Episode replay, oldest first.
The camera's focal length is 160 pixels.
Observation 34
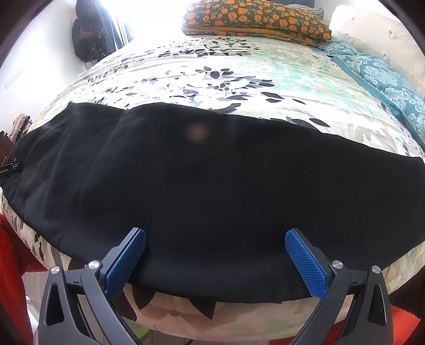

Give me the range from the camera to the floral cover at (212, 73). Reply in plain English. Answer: Roughly 28.5 centimetres.
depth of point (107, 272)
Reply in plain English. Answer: Estimated at 5.7 centimetres.
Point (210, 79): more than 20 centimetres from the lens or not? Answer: Yes.
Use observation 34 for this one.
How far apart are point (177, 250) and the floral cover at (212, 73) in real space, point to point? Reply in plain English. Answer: It's about 32.8 centimetres.
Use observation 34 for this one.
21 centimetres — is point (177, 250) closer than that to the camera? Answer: Yes.
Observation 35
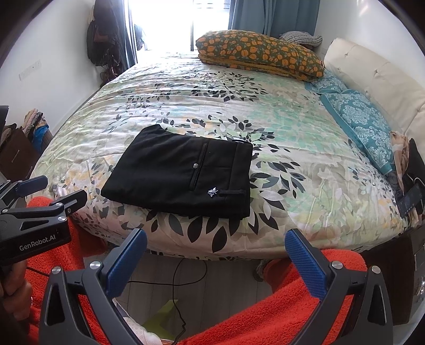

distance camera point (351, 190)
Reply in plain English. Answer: It's 38.3 centimetres away.
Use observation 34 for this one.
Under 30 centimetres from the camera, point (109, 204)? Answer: Yes.
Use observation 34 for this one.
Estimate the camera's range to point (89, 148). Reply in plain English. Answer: Estimated at 15.1 centimetres.
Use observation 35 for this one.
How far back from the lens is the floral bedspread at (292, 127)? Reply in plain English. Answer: It's about 56.6 centimetres away.
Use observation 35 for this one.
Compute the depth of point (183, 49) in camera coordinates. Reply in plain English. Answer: It's 224.1 centimetres away.
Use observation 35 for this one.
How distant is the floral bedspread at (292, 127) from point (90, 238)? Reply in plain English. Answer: Approximately 84.4 centimetres.
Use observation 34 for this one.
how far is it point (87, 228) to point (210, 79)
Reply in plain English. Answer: Best guess: 30.3 centimetres.
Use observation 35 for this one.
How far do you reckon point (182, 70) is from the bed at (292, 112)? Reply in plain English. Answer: About 74.2 centimetres apart.
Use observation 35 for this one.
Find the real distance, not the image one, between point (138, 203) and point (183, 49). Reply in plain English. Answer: It's about 320.2 centimetres.
